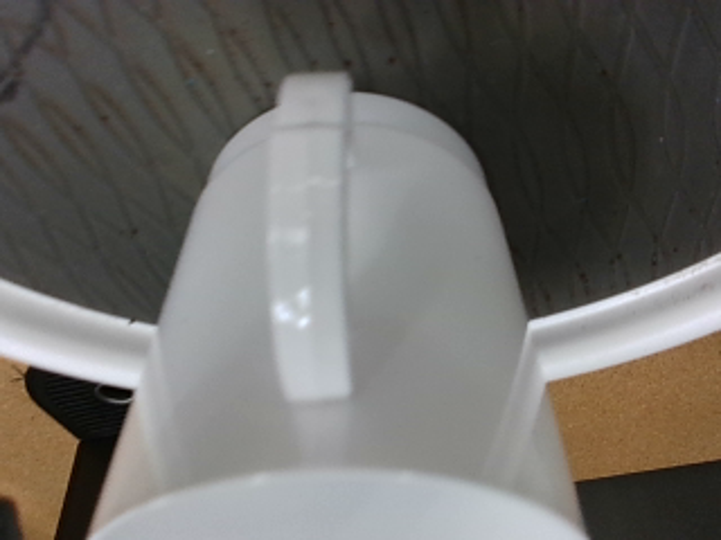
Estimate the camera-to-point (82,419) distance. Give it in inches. 20
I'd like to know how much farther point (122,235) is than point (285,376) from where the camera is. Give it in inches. 3
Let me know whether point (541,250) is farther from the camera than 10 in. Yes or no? no
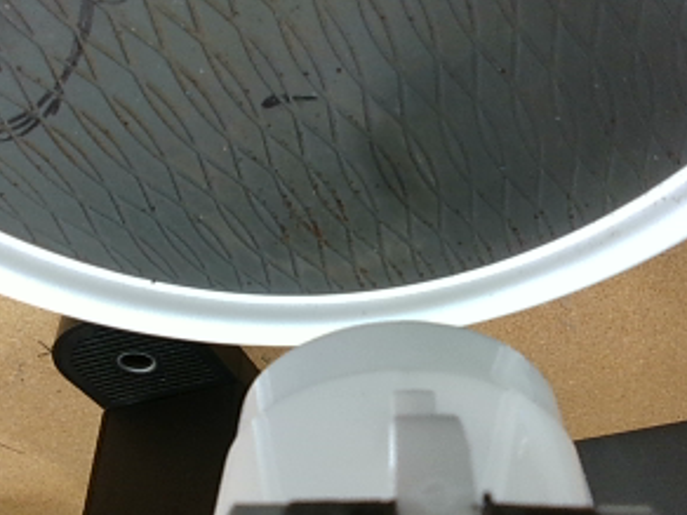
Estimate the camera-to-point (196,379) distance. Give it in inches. 22
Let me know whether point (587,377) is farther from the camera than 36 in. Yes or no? no
